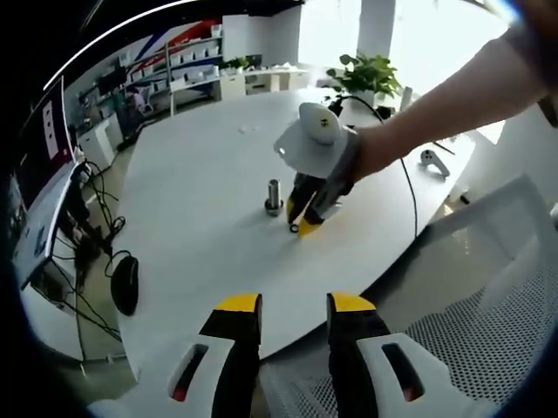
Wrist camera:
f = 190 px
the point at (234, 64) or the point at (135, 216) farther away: The point at (234, 64)
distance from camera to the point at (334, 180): 21.9 cm
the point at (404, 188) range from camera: 41.5 cm
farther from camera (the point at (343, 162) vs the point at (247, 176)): The point at (247, 176)
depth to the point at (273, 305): 23.4 cm
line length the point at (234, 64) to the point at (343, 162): 362.5 cm
